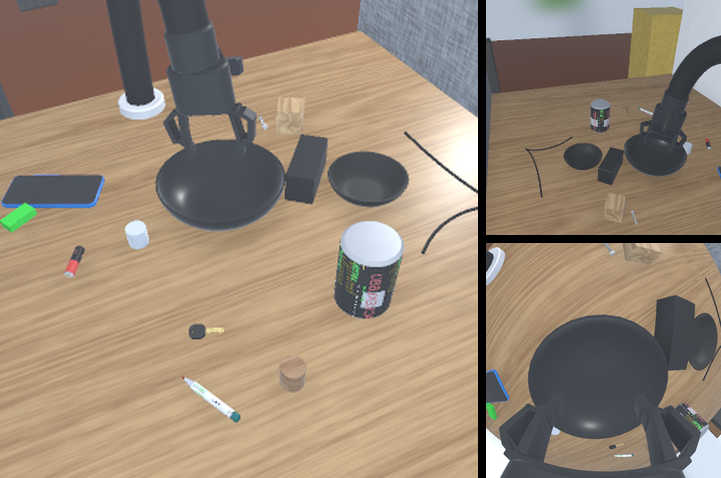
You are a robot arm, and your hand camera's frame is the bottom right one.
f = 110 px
Projected onto the approach axis, the distance from the fingertips to the phone comes to 4cm.
Aligning the claw with the block @ (x=675, y=329) in the end effector's frame takes 10cm right and 7cm up.
To face the bolt head-on, the hand should translate 1cm right and 21cm up.
To reach the key, the hand has to go right.
